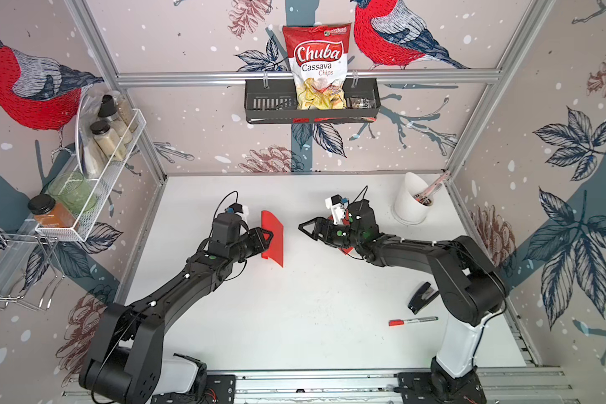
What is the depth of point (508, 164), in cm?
94.3
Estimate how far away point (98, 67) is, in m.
0.896
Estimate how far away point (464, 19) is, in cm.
84.5
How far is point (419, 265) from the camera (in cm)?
60.3
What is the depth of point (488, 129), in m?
1.046
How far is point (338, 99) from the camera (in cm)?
89.2
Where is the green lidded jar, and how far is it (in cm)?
(70, 186), 72.6 cm
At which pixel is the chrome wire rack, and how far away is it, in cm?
(10, 267), 57.1 cm
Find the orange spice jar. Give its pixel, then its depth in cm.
(48, 212), 60.5 cm
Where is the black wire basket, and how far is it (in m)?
(267, 101), 0.956 m
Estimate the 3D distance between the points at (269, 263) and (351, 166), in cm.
60.5
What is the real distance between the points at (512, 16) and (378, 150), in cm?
55.6
